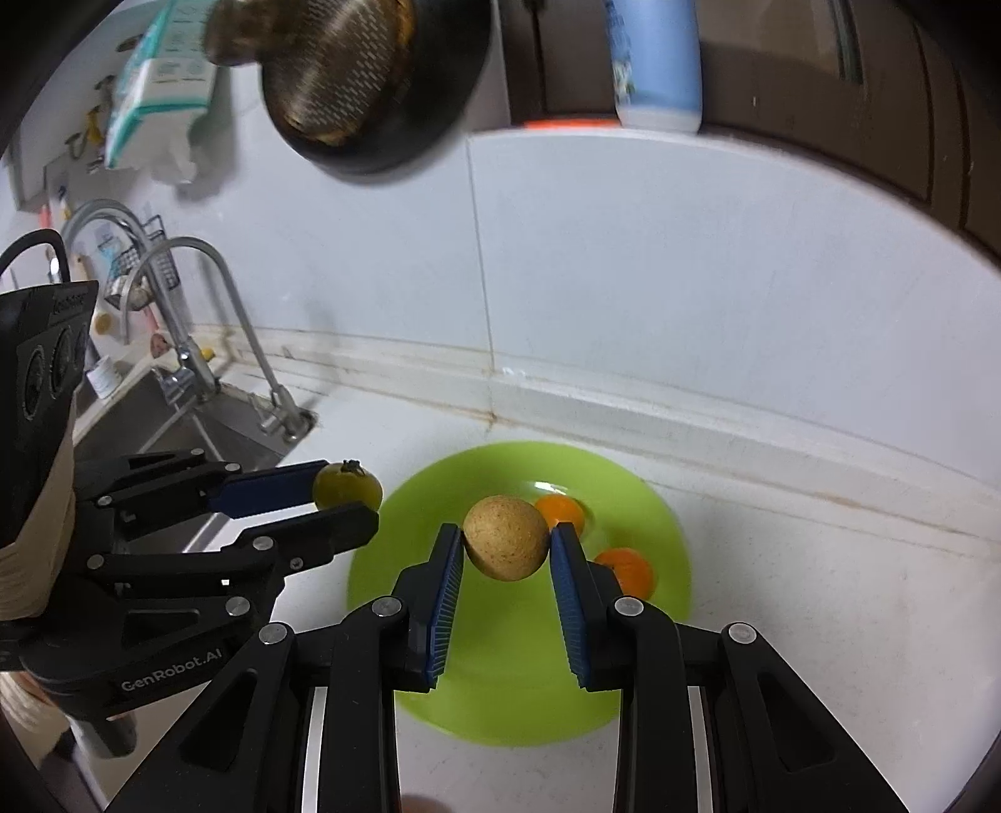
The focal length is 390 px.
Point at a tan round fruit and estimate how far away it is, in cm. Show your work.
Pixel: (505, 529)
Edges: (505, 496), (505, 580)
Apparent size = 580 - 496 = 84 px
True size ≈ 2.6 cm
Depth = focal length * true size / apparent size = 390 * 2.6 / 84 = 12.1 cm
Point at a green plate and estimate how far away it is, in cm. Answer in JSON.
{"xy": [508, 684], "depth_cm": 18.3}
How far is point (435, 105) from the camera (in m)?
0.180
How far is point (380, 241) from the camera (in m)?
0.298
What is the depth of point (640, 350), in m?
0.272
